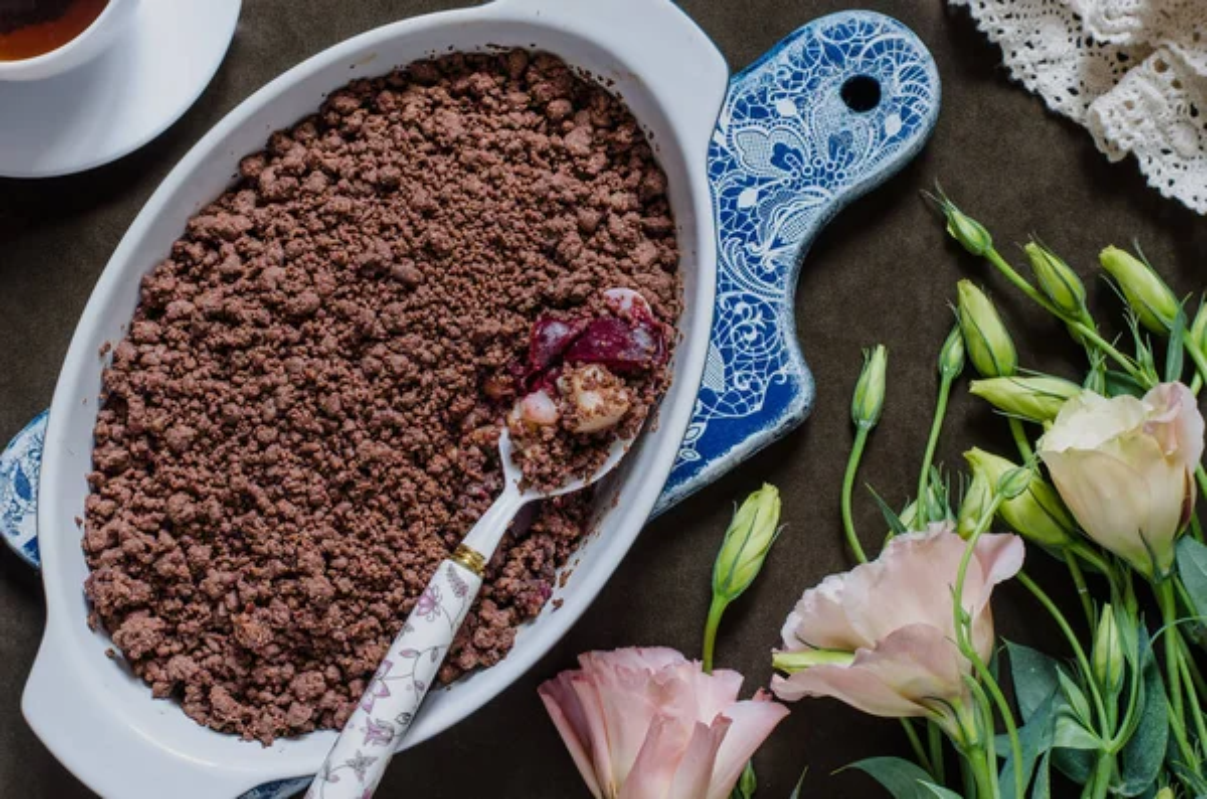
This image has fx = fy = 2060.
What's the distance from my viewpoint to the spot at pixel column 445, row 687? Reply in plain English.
The distance from the camera to the spot at pixel column 445, row 687 is 58.9 cm.
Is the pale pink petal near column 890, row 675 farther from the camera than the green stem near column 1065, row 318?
nope
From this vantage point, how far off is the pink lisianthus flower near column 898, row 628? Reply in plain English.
Seen from the camera, the pink lisianthus flower near column 898, row 628 lies at a depth of 54.7 cm.
